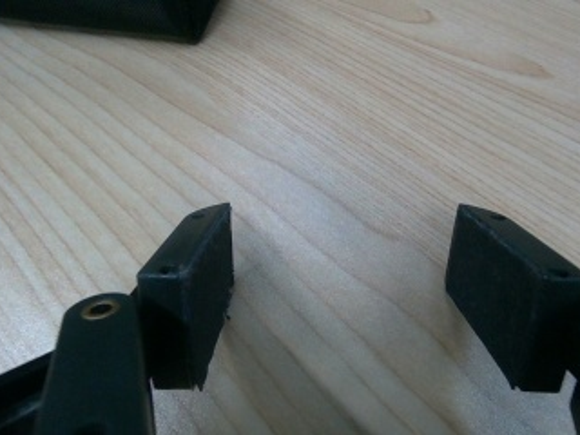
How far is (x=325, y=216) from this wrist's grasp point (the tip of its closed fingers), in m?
0.008

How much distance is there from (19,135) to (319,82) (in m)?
0.107

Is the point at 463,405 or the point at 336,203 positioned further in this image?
the point at 336,203

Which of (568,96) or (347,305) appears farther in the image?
(568,96)

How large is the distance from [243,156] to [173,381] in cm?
7.7

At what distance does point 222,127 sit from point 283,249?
51 mm

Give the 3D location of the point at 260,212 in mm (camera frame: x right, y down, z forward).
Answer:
(-9, -1, 118)

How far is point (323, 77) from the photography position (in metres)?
0.147

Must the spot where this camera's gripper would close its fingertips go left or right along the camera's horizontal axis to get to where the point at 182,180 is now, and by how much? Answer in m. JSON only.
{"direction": "left", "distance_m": 0.046}

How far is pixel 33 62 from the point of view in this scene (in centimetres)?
15.6

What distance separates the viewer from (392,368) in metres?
0.095

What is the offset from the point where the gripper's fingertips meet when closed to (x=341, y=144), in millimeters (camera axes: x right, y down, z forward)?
(5, -31, 18)

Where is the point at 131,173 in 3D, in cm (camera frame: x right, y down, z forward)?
(-5.1, -1.4, 12.7)

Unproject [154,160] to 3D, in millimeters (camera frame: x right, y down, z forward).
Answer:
(-44, -19, 130)

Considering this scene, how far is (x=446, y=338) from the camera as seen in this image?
0.098m

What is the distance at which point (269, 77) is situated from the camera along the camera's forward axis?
0.484ft

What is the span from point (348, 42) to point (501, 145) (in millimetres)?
71

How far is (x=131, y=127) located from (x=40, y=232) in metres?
0.045

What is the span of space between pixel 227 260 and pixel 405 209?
5.7 cm

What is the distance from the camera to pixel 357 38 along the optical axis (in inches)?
6.18

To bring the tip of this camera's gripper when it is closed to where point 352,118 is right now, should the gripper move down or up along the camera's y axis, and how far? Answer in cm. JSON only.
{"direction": "up", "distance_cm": 4.1}

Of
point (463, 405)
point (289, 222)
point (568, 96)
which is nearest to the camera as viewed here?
point (463, 405)

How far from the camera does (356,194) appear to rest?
0.120 metres

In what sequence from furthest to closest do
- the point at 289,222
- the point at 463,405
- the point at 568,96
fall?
the point at 568,96, the point at 289,222, the point at 463,405

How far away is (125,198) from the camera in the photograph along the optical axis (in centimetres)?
12.2

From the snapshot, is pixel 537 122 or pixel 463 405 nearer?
pixel 463 405

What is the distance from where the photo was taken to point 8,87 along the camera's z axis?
0.490 ft
